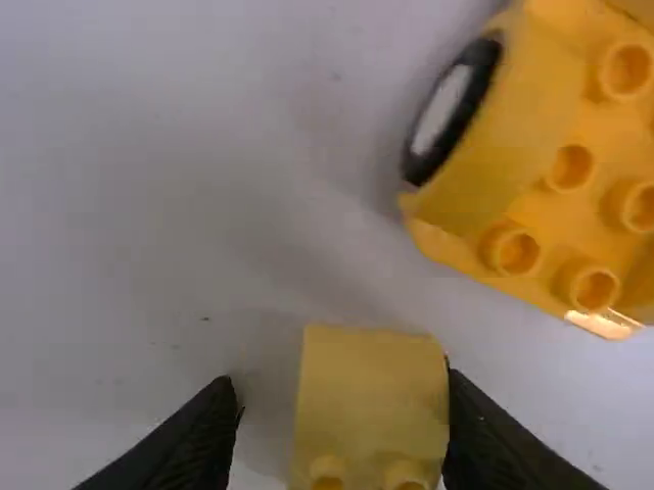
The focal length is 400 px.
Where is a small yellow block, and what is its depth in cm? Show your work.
Pixel: (370, 399)
Edge pixels: (295, 406), (449, 419)
Apparent size = √((449 - 295)² + (419 - 406)²) = 155 px
True size ≈ 3.1 cm
Distance = focal length · true size / apparent size = 400 · 3.1 / 155 = 8.0 cm
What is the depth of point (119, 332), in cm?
9.2
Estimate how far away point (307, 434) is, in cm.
7.7
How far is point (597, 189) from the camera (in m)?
0.067
